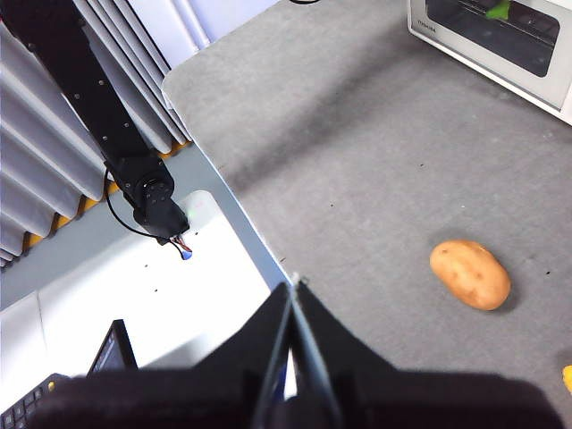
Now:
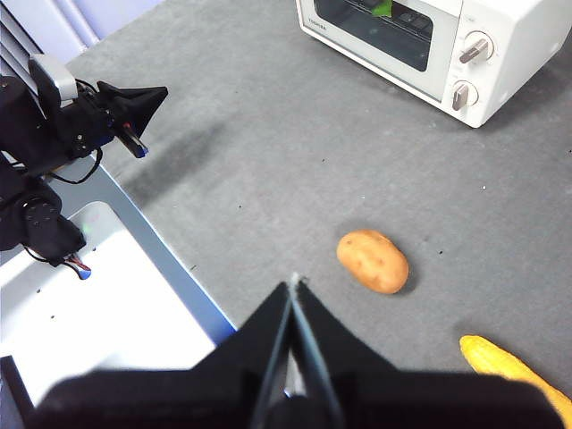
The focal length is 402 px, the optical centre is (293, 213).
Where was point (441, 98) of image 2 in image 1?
[562, 106]
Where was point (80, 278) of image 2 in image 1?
[183, 258]
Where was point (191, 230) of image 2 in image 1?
[284, 223]
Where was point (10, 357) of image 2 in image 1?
[121, 320]
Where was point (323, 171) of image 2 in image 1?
[420, 176]
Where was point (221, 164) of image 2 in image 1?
[316, 163]
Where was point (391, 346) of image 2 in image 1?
[483, 365]
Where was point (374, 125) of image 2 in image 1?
[480, 131]
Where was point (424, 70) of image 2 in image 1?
[543, 75]
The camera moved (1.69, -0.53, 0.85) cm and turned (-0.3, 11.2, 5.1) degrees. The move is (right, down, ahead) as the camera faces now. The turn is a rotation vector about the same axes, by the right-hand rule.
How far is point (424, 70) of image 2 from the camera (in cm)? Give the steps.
Same point in image 1: (543, 75)
Lens distortion: small
With the camera's turn undone = (543, 75) rotated by (0.3, -11.2, -5.1) degrees = (433, 69)
Parallax in x = 433 − 424 = 9 px, too small to triangulate
Depth by eye ≈ 56.6 cm
